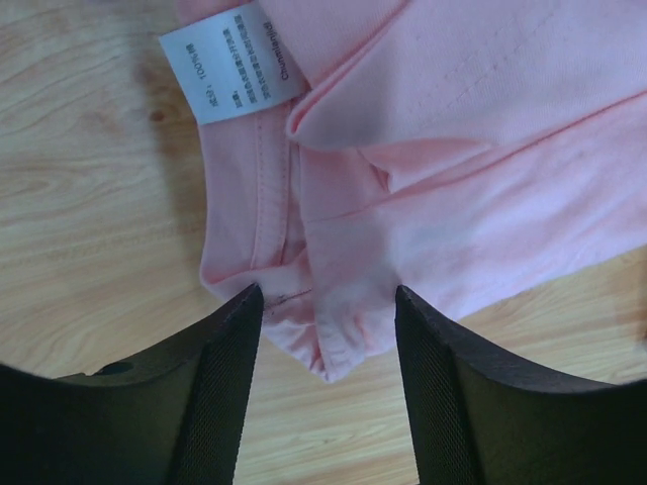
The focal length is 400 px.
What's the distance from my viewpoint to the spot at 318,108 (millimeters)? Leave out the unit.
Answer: 87
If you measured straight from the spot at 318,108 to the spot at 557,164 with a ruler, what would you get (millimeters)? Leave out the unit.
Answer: 93
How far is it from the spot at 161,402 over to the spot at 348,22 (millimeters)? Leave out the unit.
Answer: 78
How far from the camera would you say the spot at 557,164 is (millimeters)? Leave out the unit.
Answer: 134
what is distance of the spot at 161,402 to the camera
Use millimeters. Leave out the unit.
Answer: 63
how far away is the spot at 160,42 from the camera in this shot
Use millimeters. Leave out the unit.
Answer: 104
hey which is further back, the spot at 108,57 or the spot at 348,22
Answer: spot at 108,57
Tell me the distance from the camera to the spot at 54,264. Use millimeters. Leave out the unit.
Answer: 132
